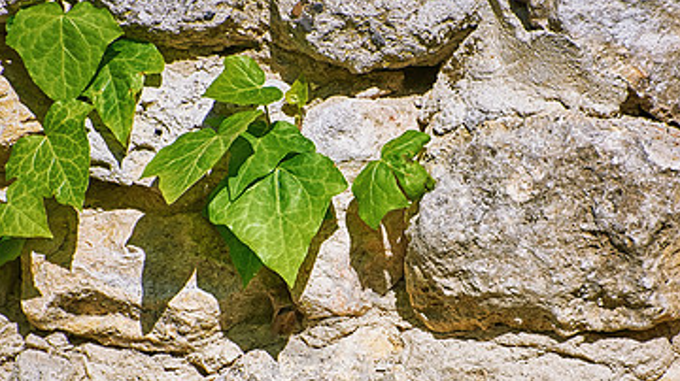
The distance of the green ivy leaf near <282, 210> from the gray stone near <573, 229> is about 6.9 inches.
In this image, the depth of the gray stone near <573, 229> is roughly 24.7 inches.
